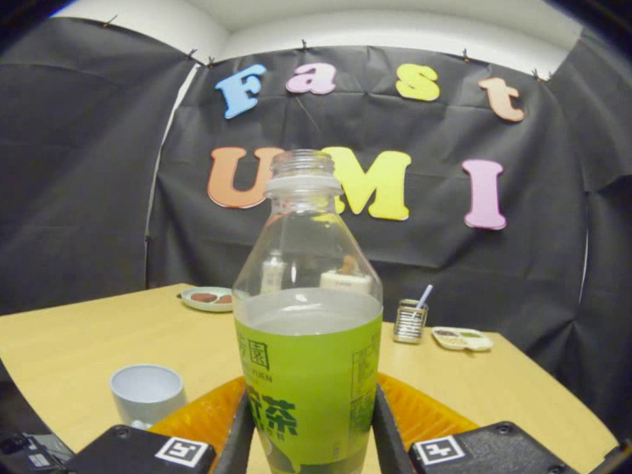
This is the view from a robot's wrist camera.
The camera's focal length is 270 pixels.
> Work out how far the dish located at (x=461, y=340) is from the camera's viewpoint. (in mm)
531 mm, roughly.
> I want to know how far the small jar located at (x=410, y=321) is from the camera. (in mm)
584 mm, roughly.
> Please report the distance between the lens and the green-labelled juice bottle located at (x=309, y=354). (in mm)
About 85 mm from the camera.
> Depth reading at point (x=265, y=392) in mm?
Approximately 89 mm.
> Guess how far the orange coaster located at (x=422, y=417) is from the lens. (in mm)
79 mm from the camera.
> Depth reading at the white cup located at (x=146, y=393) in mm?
183 mm or so.
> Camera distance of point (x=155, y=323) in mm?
Looks like 524 mm.
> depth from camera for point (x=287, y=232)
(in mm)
Around 106 mm.
